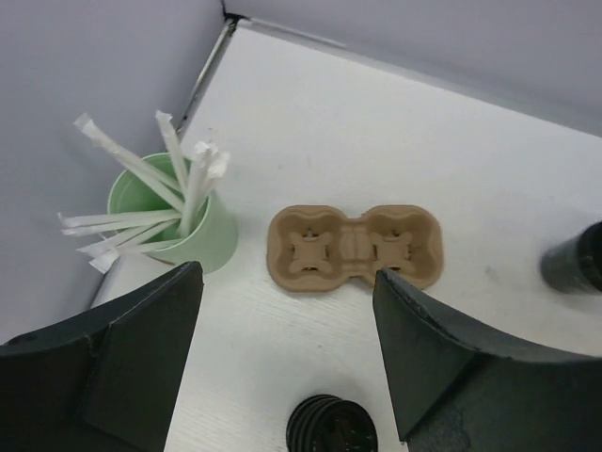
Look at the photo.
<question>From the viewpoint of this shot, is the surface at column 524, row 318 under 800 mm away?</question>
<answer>Yep.</answer>
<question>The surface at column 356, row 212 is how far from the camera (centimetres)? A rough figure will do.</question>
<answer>53 cm.</answer>
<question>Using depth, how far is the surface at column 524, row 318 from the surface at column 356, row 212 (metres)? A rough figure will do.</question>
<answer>0.26 m.</answer>
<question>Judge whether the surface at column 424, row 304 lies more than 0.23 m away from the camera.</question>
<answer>Nope.</answer>
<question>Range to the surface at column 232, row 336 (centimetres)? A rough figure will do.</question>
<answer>48 cm.</answer>
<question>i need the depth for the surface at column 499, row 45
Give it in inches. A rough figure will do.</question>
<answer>20 in.</answer>
